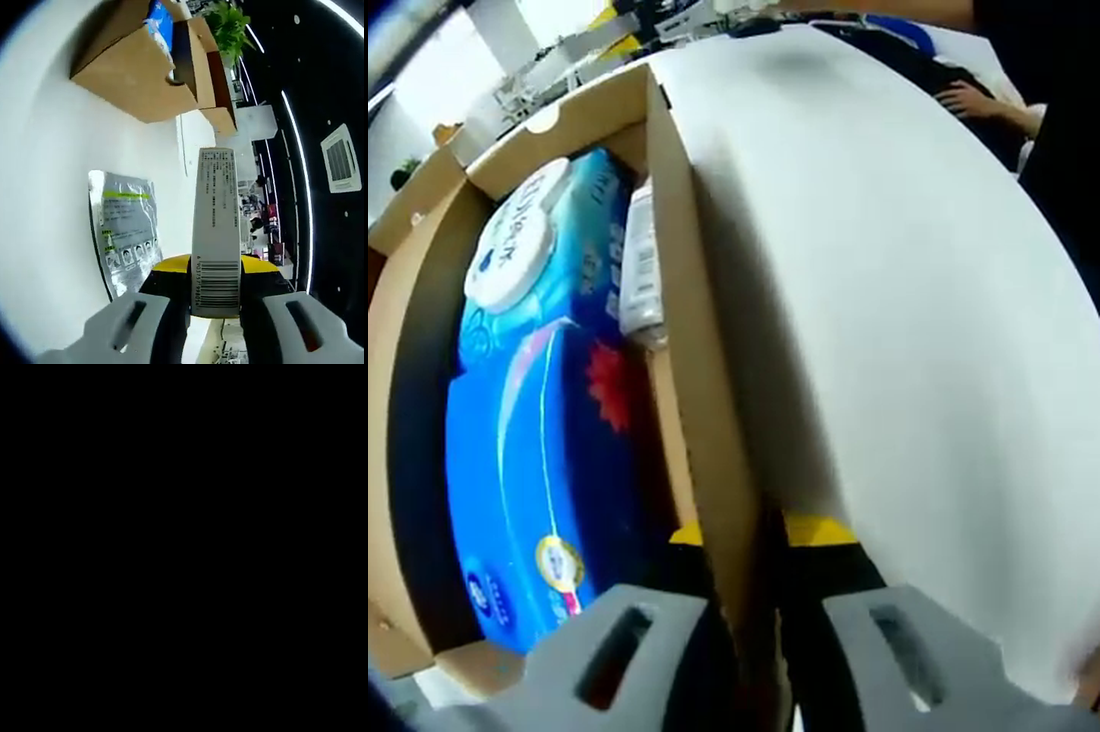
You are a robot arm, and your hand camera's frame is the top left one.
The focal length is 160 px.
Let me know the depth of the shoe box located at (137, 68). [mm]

120 millimetres

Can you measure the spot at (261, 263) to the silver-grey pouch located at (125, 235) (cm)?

14.5 centimetres

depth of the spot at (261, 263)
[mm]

82 millimetres

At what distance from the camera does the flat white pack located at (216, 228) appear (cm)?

9.1 centimetres

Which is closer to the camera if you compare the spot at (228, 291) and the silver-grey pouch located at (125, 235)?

the spot at (228, 291)

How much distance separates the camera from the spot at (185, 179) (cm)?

38.6 centimetres

